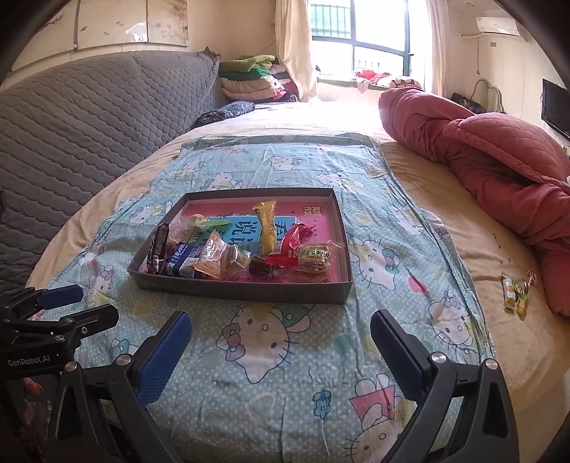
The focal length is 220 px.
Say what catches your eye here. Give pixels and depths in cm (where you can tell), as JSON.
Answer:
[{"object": "curtained window", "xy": [374, 39]}, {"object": "cartoon-cat sheet", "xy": [285, 342], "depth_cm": 21.6}, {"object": "bed", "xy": [445, 249], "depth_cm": 29.9}, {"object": "rolled red quilt", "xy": [481, 160]}, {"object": "quilted grey headboard", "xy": [89, 118]}]

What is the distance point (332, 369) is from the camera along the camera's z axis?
0.19 metres

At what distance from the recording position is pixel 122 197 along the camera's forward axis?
483mm

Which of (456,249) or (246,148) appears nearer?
(456,249)

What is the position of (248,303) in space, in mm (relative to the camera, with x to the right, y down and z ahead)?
(-40, 65, 254)

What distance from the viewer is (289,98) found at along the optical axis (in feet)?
5.29

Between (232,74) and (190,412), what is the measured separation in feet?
6.88

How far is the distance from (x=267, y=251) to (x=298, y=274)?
54mm

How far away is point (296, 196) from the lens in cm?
40.7

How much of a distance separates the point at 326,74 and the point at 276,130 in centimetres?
247.7

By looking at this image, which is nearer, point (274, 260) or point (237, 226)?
point (274, 260)

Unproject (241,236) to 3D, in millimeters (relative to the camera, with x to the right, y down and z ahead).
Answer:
(-65, -20, 343)

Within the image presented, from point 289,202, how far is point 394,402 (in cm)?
36.3

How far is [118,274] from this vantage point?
28.0cm

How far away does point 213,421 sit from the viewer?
151mm

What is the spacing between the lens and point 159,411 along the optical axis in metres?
0.15

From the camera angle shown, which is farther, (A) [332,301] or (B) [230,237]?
(B) [230,237]

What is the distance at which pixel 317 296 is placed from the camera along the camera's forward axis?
243 mm
